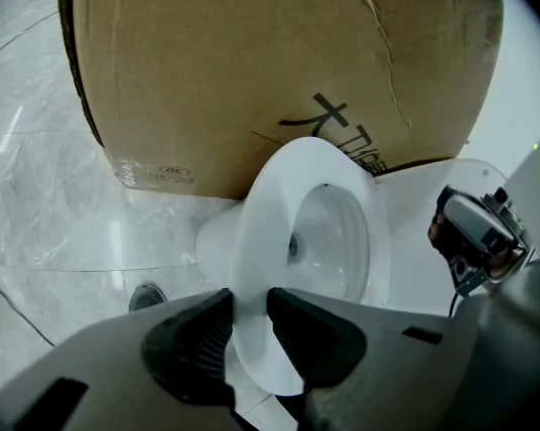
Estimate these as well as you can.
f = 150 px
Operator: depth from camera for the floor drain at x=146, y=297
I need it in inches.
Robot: about 11.1 in
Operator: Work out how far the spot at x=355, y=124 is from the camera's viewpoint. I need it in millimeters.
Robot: about 183 mm
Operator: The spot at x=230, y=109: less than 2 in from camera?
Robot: no
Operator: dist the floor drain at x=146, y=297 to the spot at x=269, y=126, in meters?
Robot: about 0.459 m
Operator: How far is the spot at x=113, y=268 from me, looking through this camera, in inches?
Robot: about 10.6 in
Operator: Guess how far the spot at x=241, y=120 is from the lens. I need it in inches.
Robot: about 6.5 in
